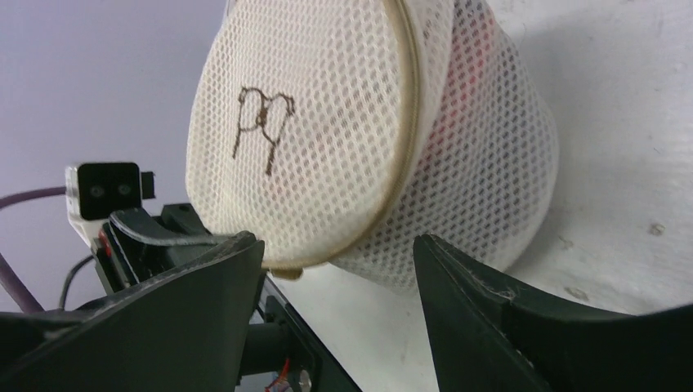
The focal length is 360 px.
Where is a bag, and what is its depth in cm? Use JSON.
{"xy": [373, 140], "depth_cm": 13.2}
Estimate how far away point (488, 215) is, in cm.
15.2
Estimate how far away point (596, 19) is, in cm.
17.3
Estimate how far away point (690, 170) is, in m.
0.137
